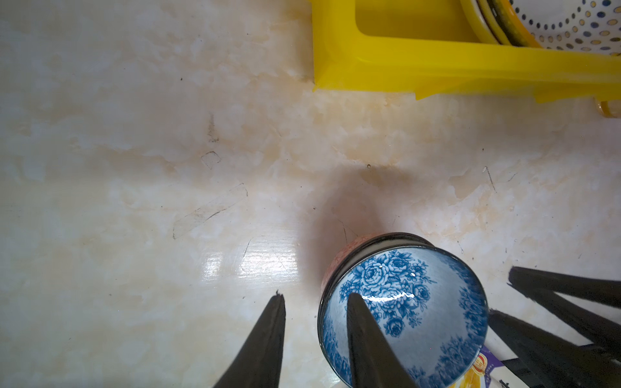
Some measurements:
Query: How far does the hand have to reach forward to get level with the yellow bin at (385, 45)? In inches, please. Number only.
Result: 2.3
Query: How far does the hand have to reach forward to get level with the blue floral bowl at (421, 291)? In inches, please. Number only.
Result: 2.9
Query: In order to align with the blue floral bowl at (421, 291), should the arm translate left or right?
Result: right
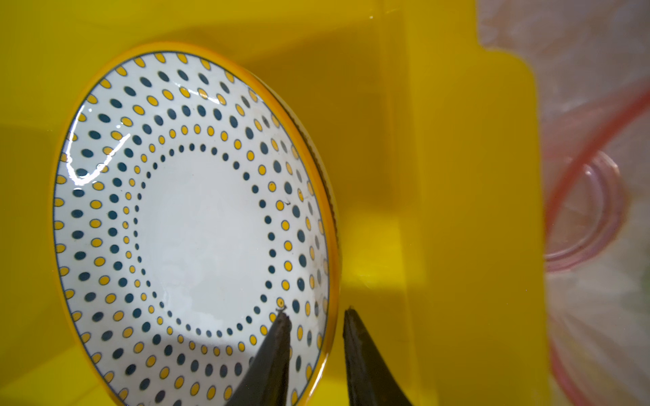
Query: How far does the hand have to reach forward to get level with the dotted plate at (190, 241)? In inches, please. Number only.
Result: 2.5
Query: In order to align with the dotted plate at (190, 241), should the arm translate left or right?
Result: left
